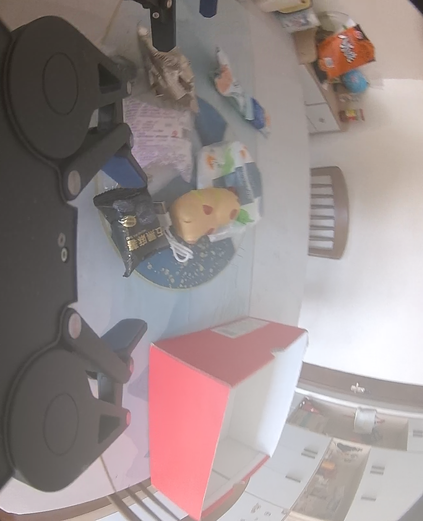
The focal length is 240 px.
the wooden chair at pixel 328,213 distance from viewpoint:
108.4 centimetres
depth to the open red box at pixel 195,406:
19.5 centimetres
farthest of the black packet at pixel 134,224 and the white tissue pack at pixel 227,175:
The white tissue pack
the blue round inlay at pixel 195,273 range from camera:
29.3 centimetres
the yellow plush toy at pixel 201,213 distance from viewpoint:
22.8 centimetres
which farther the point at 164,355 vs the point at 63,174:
The point at 164,355
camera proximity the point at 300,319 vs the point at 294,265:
The point at 294,265
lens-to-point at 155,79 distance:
19.2 centimetres
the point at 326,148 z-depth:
108.5 centimetres
